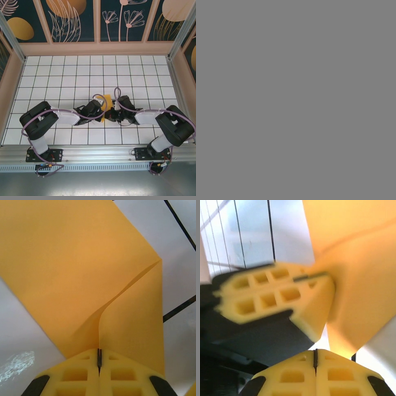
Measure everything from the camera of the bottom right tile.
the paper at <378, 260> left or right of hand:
right
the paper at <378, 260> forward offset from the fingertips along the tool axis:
1.2 centimetres
